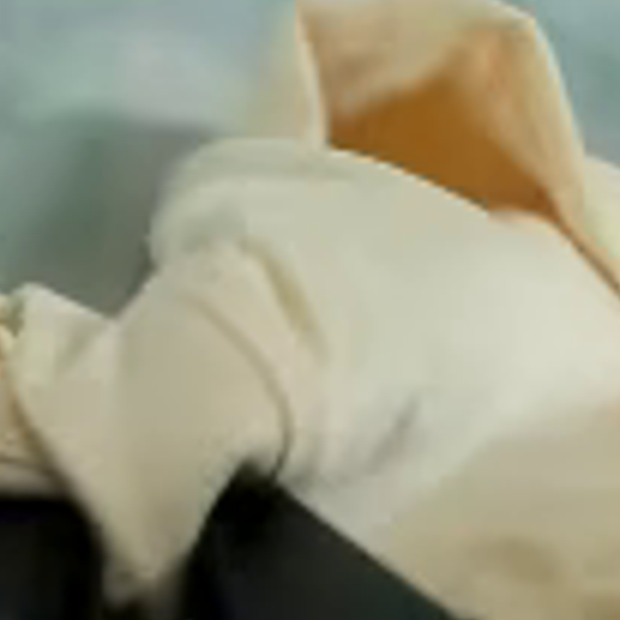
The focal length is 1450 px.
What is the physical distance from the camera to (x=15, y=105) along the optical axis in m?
0.317

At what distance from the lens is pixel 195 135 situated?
1.168 feet

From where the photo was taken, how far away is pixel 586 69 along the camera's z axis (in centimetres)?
47.9

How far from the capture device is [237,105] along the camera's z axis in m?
0.366

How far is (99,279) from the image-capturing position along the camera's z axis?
335 mm

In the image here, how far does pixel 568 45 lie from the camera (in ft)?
1.545

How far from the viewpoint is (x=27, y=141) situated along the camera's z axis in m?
0.319

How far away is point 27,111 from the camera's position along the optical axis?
0.319 m

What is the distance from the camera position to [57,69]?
1.064ft
